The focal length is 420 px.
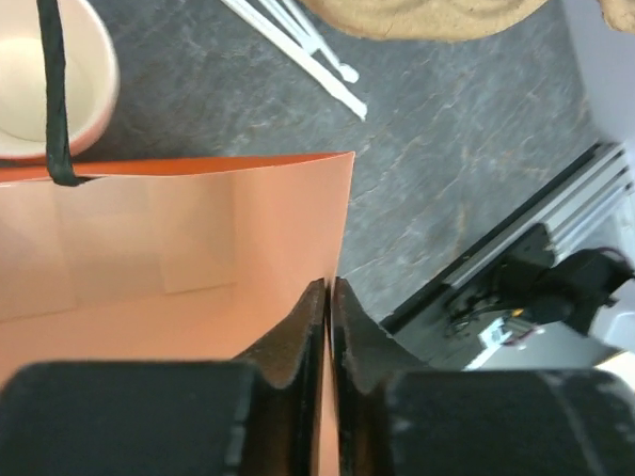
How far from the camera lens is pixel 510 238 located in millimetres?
542

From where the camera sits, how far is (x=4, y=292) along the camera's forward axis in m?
0.315

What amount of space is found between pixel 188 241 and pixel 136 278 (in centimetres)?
5.0

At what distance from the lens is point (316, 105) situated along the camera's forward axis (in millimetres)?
414

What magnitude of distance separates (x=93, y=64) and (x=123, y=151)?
0.156m

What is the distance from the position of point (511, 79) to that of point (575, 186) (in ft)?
0.655

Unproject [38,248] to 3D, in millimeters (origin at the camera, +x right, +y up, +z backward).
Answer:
(-207, -7, -315)

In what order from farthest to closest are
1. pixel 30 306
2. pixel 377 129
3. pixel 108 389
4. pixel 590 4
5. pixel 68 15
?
pixel 590 4 → pixel 377 129 → pixel 30 306 → pixel 68 15 → pixel 108 389

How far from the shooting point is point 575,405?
31 millimetres

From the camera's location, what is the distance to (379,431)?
3.2 centimetres

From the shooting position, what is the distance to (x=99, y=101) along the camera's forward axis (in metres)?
0.205

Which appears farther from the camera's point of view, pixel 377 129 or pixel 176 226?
pixel 377 129

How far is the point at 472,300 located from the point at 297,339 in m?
0.481

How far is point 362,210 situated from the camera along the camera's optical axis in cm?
45.1

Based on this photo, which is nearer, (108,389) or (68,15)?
(108,389)

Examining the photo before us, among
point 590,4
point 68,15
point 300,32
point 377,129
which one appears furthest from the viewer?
point 590,4

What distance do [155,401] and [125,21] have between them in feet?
1.259

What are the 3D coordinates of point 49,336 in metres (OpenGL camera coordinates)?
(-0.203, -0.075, -0.321)

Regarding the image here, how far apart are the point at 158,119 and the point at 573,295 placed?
0.437 meters

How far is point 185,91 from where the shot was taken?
0.362m

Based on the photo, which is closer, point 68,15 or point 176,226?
point 68,15

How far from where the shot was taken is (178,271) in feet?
1.163

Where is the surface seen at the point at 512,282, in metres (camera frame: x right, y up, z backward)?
(0.240, -0.054, -0.503)
